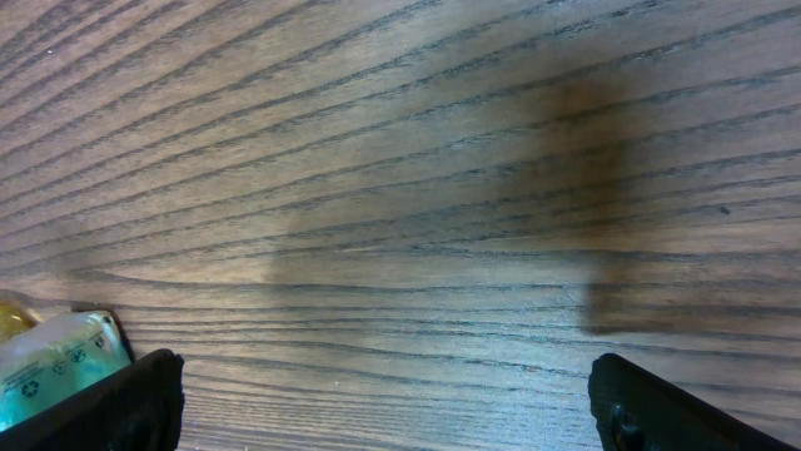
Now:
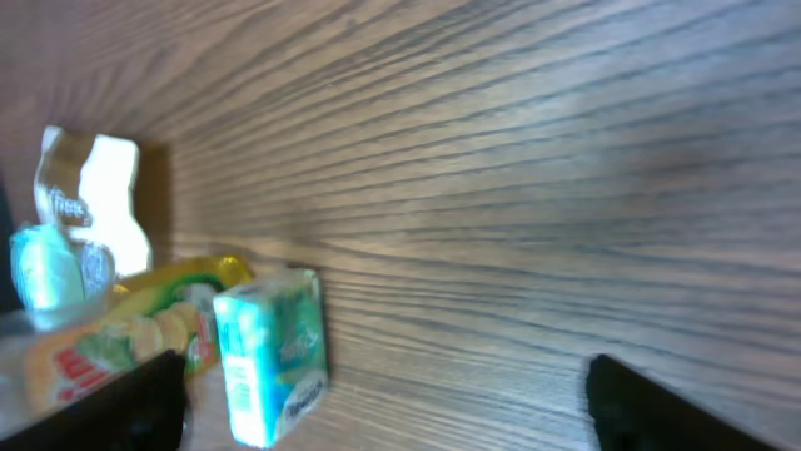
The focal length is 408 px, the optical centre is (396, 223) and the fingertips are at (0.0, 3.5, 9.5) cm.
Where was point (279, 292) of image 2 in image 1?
[30, 360]
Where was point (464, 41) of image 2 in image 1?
out of view
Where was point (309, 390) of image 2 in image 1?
out of view
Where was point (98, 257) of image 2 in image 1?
out of view
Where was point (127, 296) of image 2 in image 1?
out of view
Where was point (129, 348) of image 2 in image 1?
out of view
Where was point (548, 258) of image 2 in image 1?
[381, 267]
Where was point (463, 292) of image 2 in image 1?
[288, 320]
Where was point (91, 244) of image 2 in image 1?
out of view
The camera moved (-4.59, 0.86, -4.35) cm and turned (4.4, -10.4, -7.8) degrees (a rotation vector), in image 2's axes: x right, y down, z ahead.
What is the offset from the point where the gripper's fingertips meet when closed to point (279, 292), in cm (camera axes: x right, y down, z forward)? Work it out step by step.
In image 1: (30, 360)
Lens distortion: small
With the camera's turn undone = (30, 360) rotated by (-4.4, 10.4, 7.8) degrees = (125, 334)
Parallax in x = 125 - 279 = -154 px
Pixels from centre = 125 - 396 = -271 px
Depth = (focal length · move right - pixels from centre · move ahead) / parallax = (408 · (-4.59) - (-271) · (-4.35)) / (-154) = (-1872.72 - 1178.85) / (-154) = -3051.57 / (-154) = 19.8 cm
Right of the camera = (x - centre x) · depth / focal length = (279 - 396) · 19.8 / 408 = -5.7 cm
Down from the camera = (y - centre y) · depth / focal length = (292 - 223) · 19.8 / 408 = 3.3 cm
Offset = (right, down, depth) - fingertips = (-5.7, 3.3, 19.8) - (0.0, 3.5, 9.5) = (-5.7, -0.2, 10.3) cm
Would the fingertips close on that exact spot? no
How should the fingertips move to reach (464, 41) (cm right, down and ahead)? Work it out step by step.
In image 1: out of view, so can't triangulate
Depth by eye ≈ 16.0 cm
Right of the camera = (x - centre x) · depth / focal length = (464 - 396) · 16.0 / 408 = 2.7 cm
Down from the camera = (y - centre y) · depth / focal length = (41 - 223) · 16.0 / 408 = -7.1 cm
Offset = (right, down, depth) - fingertips = (2.7, -7.1, 16.0) - (0.0, 3.5, 9.5) = (2.7, -10.6, 6.5) cm
Would the fingertips close on that exact spot? no
